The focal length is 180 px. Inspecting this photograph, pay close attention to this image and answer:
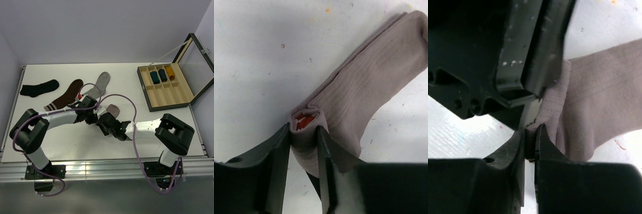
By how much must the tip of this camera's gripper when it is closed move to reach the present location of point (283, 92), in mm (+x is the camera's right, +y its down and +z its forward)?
(-17, -31, -5)

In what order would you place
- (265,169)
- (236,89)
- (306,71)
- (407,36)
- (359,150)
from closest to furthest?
(265,169)
(236,89)
(306,71)
(407,36)
(359,150)

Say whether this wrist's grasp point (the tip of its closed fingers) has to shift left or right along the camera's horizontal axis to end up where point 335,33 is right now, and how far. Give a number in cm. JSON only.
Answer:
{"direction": "right", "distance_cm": 2.6}

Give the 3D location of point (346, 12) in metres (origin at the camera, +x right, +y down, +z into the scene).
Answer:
(0.020, -0.075, 0.139)

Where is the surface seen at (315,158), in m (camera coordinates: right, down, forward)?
(-0.005, 0.048, 0.161)

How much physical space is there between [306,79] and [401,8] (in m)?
0.108

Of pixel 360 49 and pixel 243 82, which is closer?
pixel 243 82

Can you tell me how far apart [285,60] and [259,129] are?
2.46 inches

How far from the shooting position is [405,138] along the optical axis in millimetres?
276

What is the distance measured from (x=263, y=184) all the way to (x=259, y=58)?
0.295 ft

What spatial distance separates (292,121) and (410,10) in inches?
5.93

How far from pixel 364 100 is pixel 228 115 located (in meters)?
0.131

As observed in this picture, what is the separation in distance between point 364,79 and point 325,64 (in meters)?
0.046

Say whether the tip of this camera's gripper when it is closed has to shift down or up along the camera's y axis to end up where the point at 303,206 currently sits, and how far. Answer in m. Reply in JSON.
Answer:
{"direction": "down", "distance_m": 0.114}

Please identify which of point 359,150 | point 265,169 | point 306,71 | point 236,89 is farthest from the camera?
point 359,150

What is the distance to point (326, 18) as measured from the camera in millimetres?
133

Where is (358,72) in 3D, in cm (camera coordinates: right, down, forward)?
(3.5, -3.3, 16.9)

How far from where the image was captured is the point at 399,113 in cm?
23.6

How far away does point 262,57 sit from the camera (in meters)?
0.123

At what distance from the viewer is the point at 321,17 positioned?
0.131 meters

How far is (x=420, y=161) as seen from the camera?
34.3 centimetres

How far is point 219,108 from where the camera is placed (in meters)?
0.124

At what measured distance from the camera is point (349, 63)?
0.160 meters

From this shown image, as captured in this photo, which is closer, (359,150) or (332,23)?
(332,23)

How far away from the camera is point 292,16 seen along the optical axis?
0.397 ft

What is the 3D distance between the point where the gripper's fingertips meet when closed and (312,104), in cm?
2.5

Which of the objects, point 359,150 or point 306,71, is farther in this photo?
point 359,150
